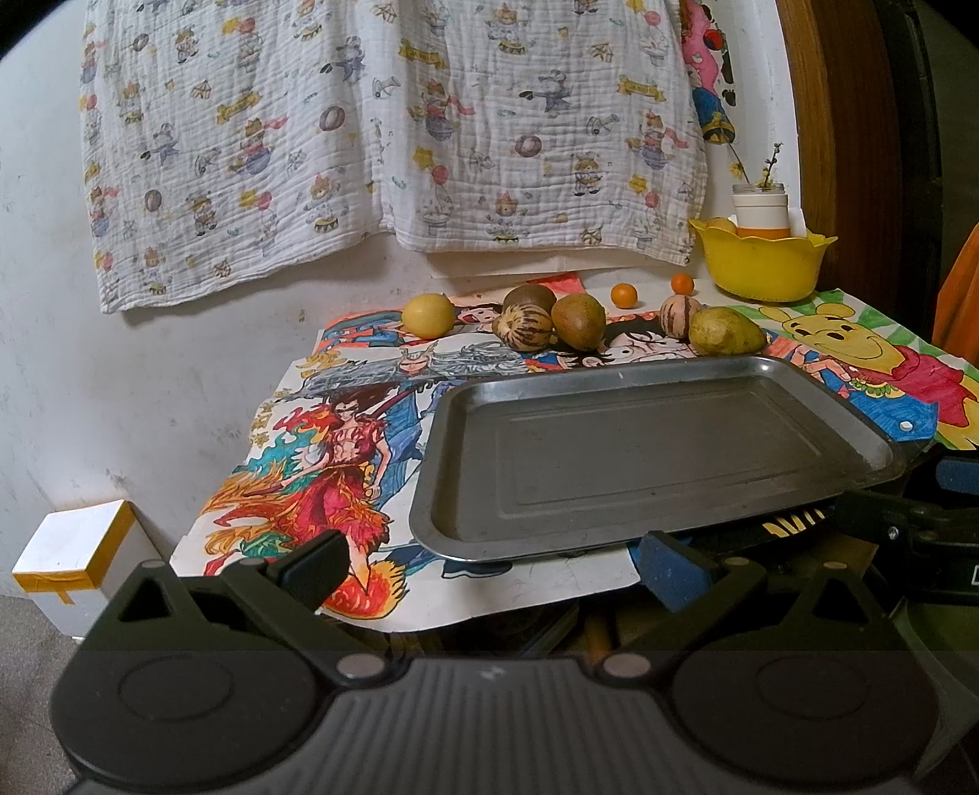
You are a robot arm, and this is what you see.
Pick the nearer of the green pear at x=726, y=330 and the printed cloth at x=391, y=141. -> I'd say the green pear.
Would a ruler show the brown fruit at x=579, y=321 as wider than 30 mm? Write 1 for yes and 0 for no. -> 1
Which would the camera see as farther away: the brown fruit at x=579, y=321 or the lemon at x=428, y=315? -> the lemon
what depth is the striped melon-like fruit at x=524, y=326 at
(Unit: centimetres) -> 43.6 cm from the camera.
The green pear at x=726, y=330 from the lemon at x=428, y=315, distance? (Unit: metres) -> 0.327 m or so.
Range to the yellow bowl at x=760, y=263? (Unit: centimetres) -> I'd say 49.4 cm.
